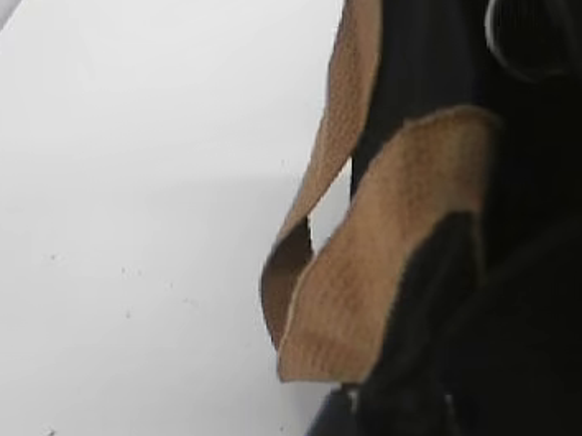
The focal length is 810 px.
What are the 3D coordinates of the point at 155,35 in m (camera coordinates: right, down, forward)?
(-0.080, -0.109, 0.502)

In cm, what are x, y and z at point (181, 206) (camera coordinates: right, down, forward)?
(-5.2, -0.5, 39.7)

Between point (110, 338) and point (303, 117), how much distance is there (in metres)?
0.14

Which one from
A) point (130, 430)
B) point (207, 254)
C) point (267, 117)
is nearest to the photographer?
point (130, 430)

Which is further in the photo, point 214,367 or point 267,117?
point 267,117

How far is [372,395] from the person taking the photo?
0.343 feet

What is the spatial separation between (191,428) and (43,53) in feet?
0.98

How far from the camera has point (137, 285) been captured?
1.216 feet

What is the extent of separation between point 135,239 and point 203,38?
0.15 m

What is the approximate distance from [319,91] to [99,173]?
4.75 inches

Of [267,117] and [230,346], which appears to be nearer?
[230,346]

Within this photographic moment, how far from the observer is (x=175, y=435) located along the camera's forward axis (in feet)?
1.03

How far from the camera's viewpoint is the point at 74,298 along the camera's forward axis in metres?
0.38

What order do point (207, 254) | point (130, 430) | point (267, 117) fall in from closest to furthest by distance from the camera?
point (130, 430) < point (207, 254) < point (267, 117)

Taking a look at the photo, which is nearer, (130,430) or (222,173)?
(130,430)

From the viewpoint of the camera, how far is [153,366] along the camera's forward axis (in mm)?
338

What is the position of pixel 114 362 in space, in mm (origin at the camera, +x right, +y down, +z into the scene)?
(-72, 60, 345)

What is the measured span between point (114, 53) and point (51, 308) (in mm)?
186

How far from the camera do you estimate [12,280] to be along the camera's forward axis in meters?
0.40

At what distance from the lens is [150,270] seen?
375 millimetres

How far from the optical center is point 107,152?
1.446 ft

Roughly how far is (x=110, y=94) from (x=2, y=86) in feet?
0.26

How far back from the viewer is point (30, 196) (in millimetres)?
433
